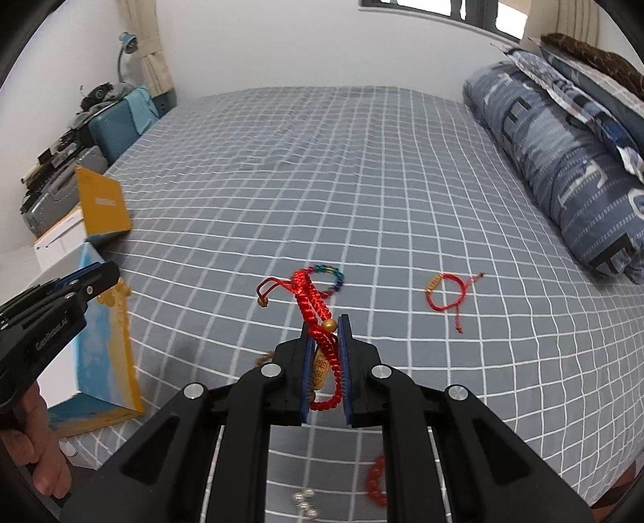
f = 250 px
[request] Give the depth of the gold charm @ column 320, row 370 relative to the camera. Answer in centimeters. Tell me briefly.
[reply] It's roughly 11.2 cm from the lens.
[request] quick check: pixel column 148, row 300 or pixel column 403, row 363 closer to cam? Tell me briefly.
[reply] The nearer one is pixel column 403, row 363.
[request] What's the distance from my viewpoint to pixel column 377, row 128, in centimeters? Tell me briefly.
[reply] That's 67.6 cm.
